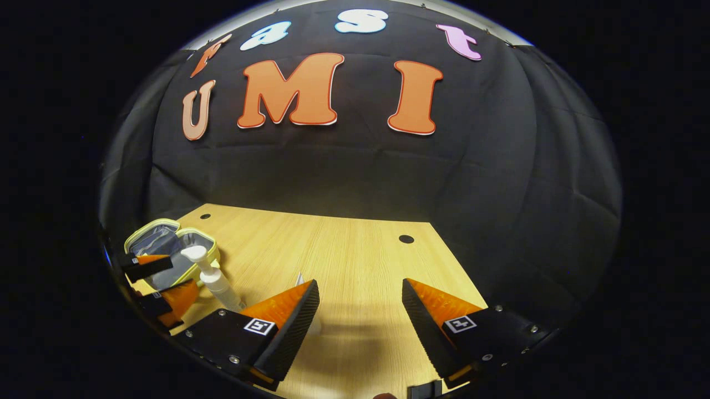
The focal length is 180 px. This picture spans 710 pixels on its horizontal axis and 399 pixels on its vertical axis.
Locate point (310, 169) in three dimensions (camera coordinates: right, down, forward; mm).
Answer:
(-151, -130, 566)

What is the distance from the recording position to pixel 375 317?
0.918 feet

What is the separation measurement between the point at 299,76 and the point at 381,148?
1.226 feet

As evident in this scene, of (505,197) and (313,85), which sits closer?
(313,85)

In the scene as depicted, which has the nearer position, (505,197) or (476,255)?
(505,197)

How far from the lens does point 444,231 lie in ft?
2.267

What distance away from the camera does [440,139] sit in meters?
0.501

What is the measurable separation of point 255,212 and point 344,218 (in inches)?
14.69

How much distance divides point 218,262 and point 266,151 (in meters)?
0.427

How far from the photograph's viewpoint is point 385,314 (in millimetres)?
286

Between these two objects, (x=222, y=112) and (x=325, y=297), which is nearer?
(x=325, y=297)

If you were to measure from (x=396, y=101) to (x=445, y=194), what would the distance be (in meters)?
0.416

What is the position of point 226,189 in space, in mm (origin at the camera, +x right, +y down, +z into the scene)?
(-559, -71, 610)

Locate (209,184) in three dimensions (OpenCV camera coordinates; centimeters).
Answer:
(-66.2, -10.1, 59.5)

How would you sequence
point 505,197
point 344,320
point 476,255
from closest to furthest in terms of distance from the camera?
point 344,320 → point 505,197 → point 476,255

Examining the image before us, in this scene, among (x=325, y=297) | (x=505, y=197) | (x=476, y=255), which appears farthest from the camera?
(x=476, y=255)

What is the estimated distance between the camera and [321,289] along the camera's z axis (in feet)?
1.135

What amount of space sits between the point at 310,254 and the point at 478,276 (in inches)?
26.81

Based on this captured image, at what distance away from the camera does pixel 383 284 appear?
36.8 cm

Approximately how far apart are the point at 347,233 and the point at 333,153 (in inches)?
11.63

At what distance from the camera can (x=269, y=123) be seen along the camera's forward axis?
1.533 feet

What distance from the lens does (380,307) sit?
0.304 m

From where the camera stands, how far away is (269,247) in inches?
18.26
